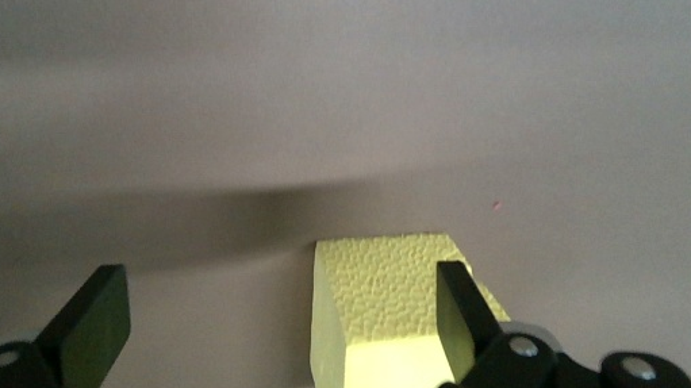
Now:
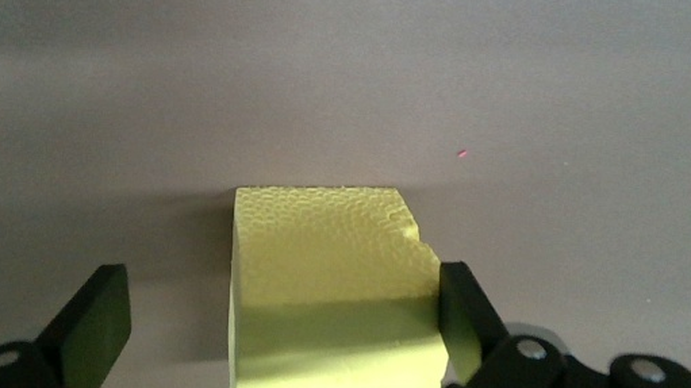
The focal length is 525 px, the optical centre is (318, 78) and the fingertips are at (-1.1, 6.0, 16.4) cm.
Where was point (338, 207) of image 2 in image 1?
[403, 254]
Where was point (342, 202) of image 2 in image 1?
[405, 249]
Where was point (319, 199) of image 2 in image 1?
[385, 247]
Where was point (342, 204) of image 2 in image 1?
[406, 251]
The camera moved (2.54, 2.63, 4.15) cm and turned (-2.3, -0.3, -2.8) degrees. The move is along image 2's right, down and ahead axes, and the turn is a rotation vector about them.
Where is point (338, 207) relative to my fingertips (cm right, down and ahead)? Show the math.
Match in image 1: (403, 254)
Lens distortion: small
Corrected for the turn = (403, 254) rotated by (2.3, 0.3, 2.8) degrees = (397, 235)
Shift in x = 397 - 338 = 59 px
Pixels from centre = 397 - 318 = 79 px
Depth = (focal length * move right - pixels from centre * move ahead) / shift = (525 * 2.54 - 79 * 4.15) / 59 = (1333.5 - 327.85) / 59 = 1005.65 / 59 = 17.0 cm
Right of the camera = (x - centre x) * depth / focal length = (338 - 318) * 17.0 / 525 = 0.6 cm
Down from the camera = (y - centre y) * depth / focal length = (207 - 78) * 17.0 / 525 = 4.2 cm
From the fingertips = (right, down, depth) - fingertips = (0.6, 4.2, 17.0) - (-1.1, 6.0, 16.4) = (1.7, -1.8, 0.6) cm
Would the fingertips close on that exact spot? maybe
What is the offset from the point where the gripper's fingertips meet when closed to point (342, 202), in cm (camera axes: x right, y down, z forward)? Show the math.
Match in image 1: (405, 249)
Lens distortion: small
Corrected for the turn = (405, 249) rotated by (2.3, 0.3, 2.8) degrees = (399, 230)
Shift in x = 399 - 342 = 57 px
Pixels from centre = 399 - 318 = 81 px
Depth = (focal length * move right - pixels from centre * move ahead) / shift = (525 * 2.54 - 81 * 4.15) / 57 = (1333.5 - 336.15) / 57 = 997.35 / 57 = 17.5 cm
Right of the camera = (x - centre x) * depth / focal length = (342 - 318) * 17.5 / 525 = 0.8 cm
Down from the camera = (y - centre y) * depth / focal length = (202 - 78) * 17.5 / 525 = 4.1 cm
From the fingertips = (right, down, depth) - fingertips = (0.8, 4.1, 17.5) - (-1.1, 6.0, 16.4) = (1.9, -1.9, 1.1) cm
Would the fingertips close on that exact spot? maybe
